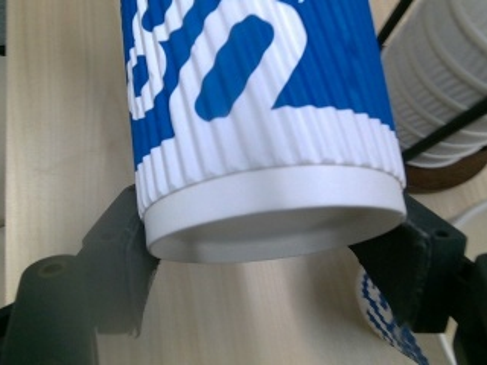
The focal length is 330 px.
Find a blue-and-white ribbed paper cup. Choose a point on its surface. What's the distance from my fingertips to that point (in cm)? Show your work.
Where the fingertips would meet: pixel (253, 201), depth ≈ 11.2 cm
Blue-and-white ribbed paper cup: pixel (271, 180), depth ≈ 5.6 cm
Forward = object depth − fingertip depth = 5.6 − 11.2 = -5.6 cm
Right of the fingertips ≈ -0.1 cm
Down from the fingertips ≈ -0.7 cm
Straight-line distance = √(forward² + right² + down²) = √((-5.6)² + (-0.1)² + (-0.7)²) = 5.6 cm
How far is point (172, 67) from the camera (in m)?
0.06
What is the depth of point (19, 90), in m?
0.23
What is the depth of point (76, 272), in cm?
6.2
